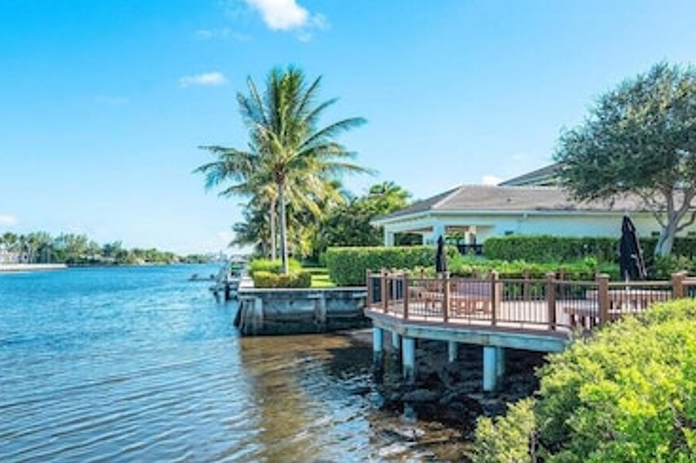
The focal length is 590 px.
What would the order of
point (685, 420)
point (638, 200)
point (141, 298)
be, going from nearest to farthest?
1. point (685, 420)
2. point (638, 200)
3. point (141, 298)

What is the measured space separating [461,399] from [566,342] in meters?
2.34

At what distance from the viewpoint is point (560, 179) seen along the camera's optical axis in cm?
2507

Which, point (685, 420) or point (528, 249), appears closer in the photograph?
point (685, 420)

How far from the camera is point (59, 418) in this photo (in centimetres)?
1060

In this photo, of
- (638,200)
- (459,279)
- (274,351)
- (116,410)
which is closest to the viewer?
(116,410)

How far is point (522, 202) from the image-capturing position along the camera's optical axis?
27.1m

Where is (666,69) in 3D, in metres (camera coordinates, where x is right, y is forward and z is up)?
(11.63, 24.19, 5.99)

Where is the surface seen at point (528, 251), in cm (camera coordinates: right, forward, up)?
(672, 2382, -81)

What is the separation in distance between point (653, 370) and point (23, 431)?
9.75m

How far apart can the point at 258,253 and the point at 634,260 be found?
46.3 metres

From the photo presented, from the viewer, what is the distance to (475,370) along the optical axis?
1401 centimetres

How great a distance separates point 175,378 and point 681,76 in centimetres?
2107

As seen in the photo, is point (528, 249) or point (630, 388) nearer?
point (630, 388)

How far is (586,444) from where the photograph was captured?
5204 millimetres

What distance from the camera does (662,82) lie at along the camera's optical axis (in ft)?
78.4

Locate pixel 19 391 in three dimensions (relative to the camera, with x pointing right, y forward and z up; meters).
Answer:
(-7.72, 12.78, -3.78)

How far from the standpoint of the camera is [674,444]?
4.24 metres

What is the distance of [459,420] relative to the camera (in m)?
10.8

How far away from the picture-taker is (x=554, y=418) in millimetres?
6282

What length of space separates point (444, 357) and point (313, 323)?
8844mm

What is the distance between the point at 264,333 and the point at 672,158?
15.8 m
